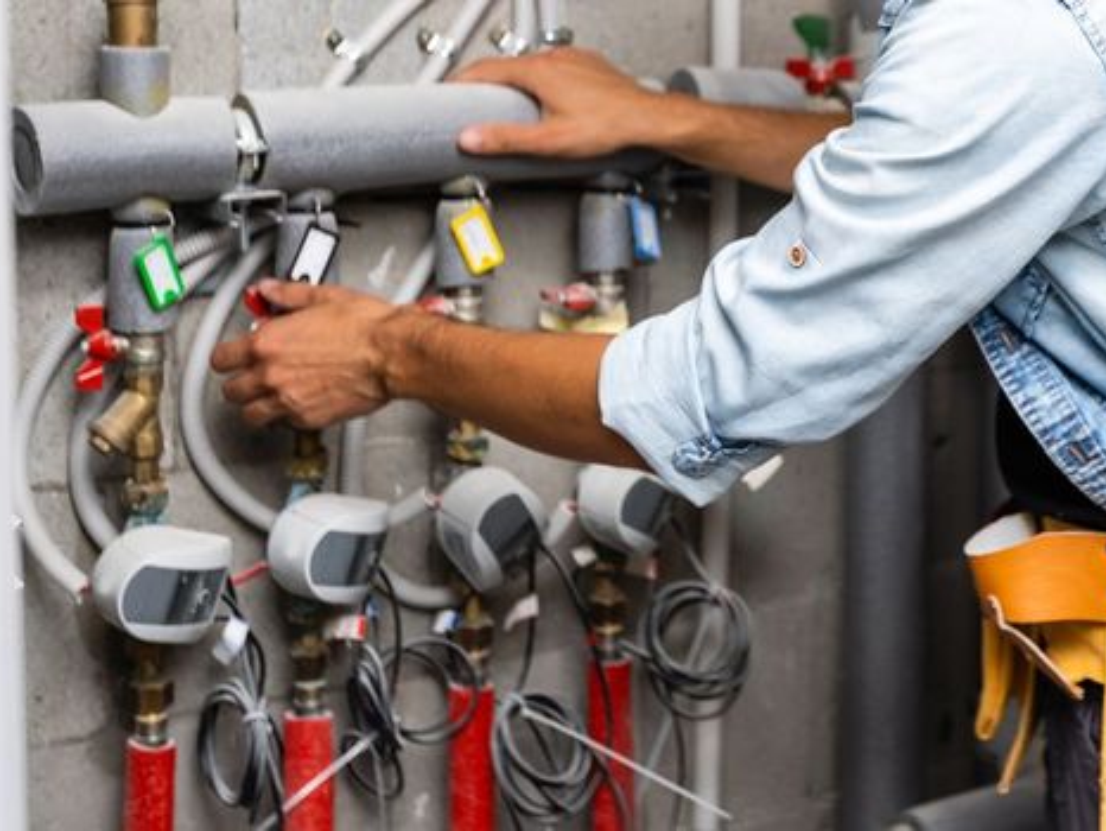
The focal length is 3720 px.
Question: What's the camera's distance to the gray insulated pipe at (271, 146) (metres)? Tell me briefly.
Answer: 2.91 metres.

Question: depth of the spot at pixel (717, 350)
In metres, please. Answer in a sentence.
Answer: I'd estimate 2.67 metres.

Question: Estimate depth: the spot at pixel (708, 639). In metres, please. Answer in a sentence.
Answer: Its depth is about 3.48 metres.

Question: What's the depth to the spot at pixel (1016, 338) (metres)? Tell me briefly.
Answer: Approximately 2.75 metres.

